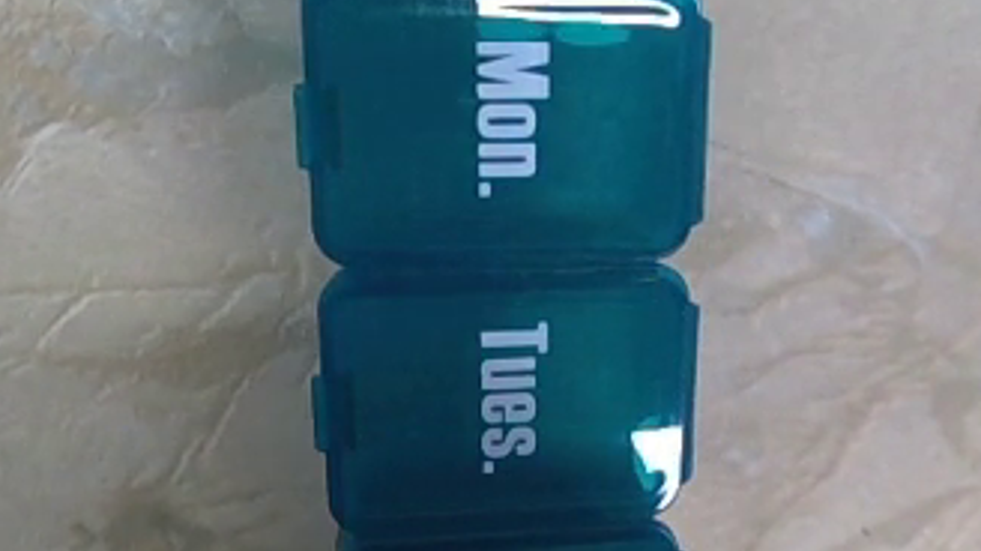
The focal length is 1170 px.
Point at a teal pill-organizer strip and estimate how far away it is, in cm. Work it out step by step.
Pixel: (497, 112)
Edges: (300, 116), (704, 116)
Apparent size = 704 − 300 = 404 px
True size ≈ 4.1 cm
Depth = focal length × true size / apparent size = 1170 × 4.1 / 404 = 11.9 cm
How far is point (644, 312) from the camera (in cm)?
12.4
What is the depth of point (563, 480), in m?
0.128
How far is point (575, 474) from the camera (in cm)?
12.8
